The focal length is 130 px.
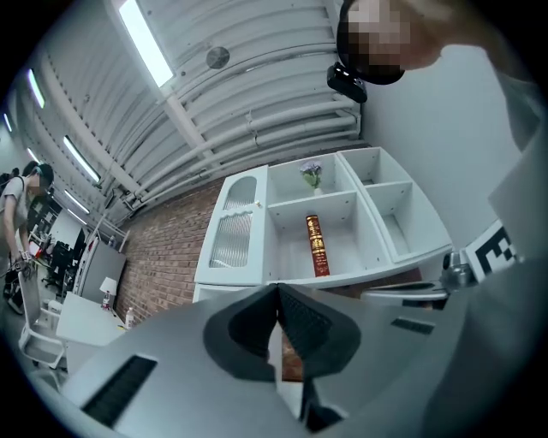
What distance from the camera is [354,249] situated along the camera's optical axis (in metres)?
0.565

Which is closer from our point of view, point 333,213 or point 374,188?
point 374,188

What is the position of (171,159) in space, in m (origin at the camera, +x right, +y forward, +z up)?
(-1.615, 1.616, 0.939)

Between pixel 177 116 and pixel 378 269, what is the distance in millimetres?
2016

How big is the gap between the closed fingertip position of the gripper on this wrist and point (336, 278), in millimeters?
314

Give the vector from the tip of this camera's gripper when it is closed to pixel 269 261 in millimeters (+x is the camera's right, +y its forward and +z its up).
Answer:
(-26, 355, -104)

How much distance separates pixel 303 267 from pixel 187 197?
1732 mm

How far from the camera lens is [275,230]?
620 mm

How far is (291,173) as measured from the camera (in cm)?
75.0

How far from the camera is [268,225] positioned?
536mm

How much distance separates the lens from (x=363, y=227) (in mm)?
458

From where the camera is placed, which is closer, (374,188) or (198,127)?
(374,188)

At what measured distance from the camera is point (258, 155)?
130.4 centimetres

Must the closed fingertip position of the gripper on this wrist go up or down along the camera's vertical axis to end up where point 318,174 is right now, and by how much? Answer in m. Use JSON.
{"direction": "up", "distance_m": 0.296}

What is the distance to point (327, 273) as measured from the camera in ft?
1.331

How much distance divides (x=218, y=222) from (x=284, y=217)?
314 mm

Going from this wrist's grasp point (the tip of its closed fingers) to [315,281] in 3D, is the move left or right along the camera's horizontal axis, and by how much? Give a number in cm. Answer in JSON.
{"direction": "right", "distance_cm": 11.5}

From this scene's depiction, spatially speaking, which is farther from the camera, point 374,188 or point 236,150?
point 236,150

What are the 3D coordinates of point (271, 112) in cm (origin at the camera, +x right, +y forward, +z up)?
(-3.7, 124.1, 123.0)

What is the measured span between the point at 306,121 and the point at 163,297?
2.243m

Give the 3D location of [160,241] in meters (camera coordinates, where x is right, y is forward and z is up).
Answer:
(-1.355, 1.238, -0.272)

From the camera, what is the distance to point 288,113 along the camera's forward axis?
945 millimetres

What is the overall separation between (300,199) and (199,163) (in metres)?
1.408

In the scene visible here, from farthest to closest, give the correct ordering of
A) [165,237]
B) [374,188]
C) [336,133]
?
[165,237], [336,133], [374,188]

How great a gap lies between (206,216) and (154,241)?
3.029 ft

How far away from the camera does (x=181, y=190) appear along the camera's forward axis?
1728 millimetres

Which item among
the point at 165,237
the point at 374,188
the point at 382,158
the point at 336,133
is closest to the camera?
the point at 374,188
